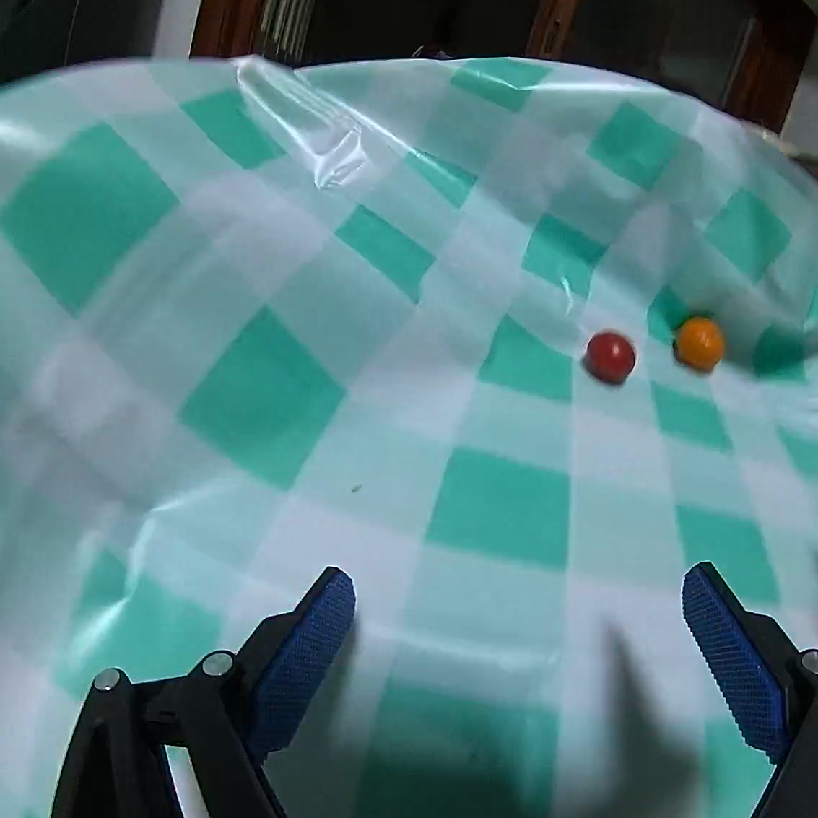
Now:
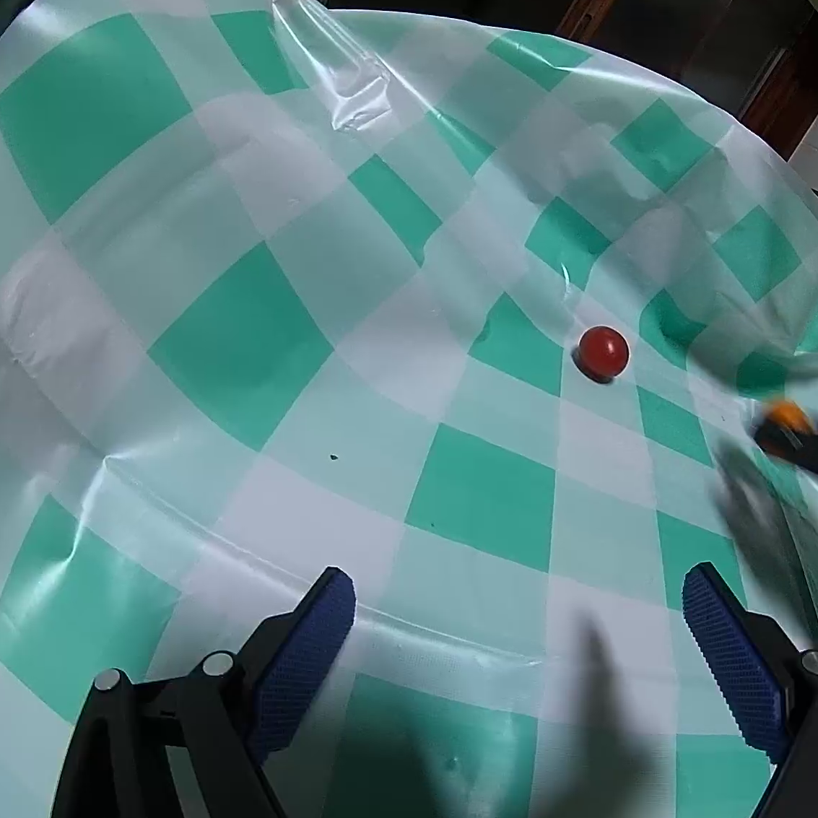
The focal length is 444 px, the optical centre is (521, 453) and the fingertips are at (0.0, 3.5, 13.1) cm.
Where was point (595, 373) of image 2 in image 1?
[606, 377]
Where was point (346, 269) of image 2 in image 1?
[346, 318]
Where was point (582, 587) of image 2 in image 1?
[601, 585]
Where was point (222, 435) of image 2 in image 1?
[251, 480]
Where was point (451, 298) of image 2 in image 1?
[454, 328]
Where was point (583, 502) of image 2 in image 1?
[600, 502]
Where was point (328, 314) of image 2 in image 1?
[336, 360]
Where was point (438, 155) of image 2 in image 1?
[422, 194]
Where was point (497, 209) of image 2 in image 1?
[489, 235]
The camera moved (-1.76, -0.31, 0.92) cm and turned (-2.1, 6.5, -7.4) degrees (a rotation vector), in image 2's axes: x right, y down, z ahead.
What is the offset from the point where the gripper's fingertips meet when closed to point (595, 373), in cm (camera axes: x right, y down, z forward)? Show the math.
Match in image 1: (606, 377)
Lens distortion: small
Without the rotation = (606, 377) rotated by (2.1, -6.5, 7.4) degrees = (565, 370)
Disparity in x = 565 − 595 = -30 px
Pixels from centre = 565 − 521 = 44 px
Depth = (focal length × move right − pixels from centre × move ahead) / disparity = (444 × (-1.76) − 44 × 0.92) / (-30) = (-781.44 − 40.48) / (-30) = -821.92 / (-30) = 27.4 cm
Right of the camera ≈ 4.7 cm
Down from the camera ≈ -5.1 cm
From the fingertips = (right, down, depth) − fingertips = (4.7, -5.1, 27.4) − (0.0, 3.5, 13.1) = (4.7, -8.6, 14.3) cm
Between the fingers? no
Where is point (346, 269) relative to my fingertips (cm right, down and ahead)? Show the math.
Match in image 1: (346, 318)
Lens distortion: too large to triangulate
Estimated depth ≈ 15.8 cm
Right of the camera ≈ -7.0 cm
Down from the camera ≈ -7.4 cm
From the fingertips = (right, down, depth) − fingertips = (-7.0, -7.4, 15.8) − (0.0, 3.5, 13.1) = (-7.0, -10.9, 2.7) cm
Between the fingers? no
